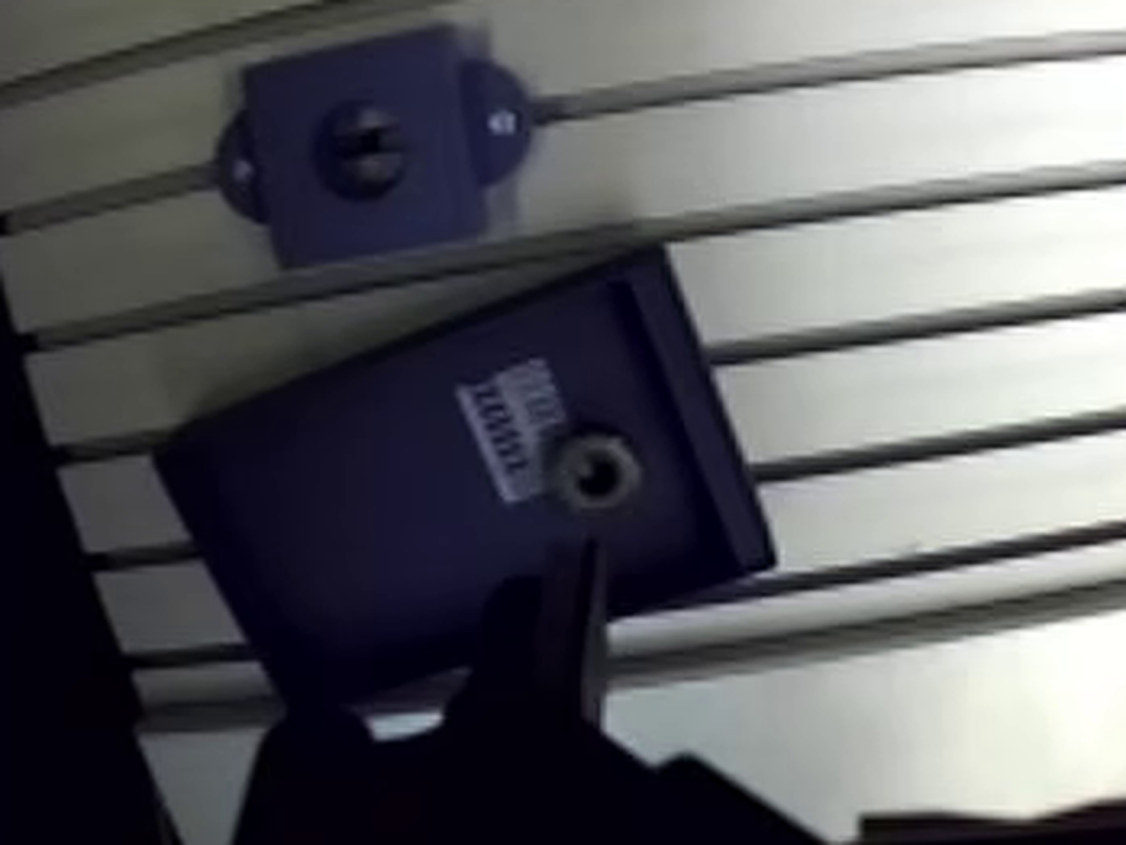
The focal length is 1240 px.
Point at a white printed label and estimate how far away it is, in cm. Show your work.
Pixel: (514, 404)
Endpoints: (499, 371), (544, 488)
Size in pixels = √((544 − 499)² + (488 − 371)²) = 125 px
Physical size ≈ 4.9 cm
Distance = focal length × physical size / size in pixels = 1240 × 4.9 / 125 = 48.6 cm
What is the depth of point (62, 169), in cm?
43.0
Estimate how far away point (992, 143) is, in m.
0.439
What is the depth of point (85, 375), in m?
0.459
